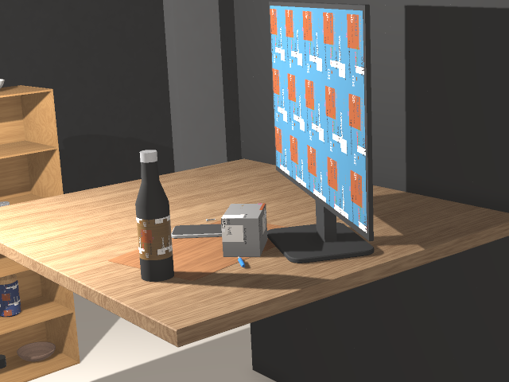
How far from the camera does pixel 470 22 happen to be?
1.903 meters

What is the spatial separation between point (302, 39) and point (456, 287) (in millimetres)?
741

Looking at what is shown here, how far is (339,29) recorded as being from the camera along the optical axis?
58.24 inches

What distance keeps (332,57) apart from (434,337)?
2.973ft

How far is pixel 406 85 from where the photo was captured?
2079mm

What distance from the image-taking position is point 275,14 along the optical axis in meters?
1.887

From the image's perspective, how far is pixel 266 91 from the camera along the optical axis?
2.503 meters

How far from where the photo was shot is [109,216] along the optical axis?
2.050 meters

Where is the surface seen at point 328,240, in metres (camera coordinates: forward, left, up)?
(1.726, -0.144, -0.097)

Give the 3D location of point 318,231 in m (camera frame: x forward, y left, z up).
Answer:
(1.761, -0.128, -0.080)

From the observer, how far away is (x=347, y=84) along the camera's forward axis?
147.1 cm

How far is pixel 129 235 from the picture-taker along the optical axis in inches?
74.12

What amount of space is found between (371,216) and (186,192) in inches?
35.30

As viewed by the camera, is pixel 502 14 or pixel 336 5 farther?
pixel 502 14

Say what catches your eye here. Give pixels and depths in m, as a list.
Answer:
- monitor [324,125]: 1.621 m
- phone [196,231]: 1.855 m

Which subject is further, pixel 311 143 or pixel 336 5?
pixel 311 143

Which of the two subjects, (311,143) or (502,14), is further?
(502,14)

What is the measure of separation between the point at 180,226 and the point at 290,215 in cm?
25.4
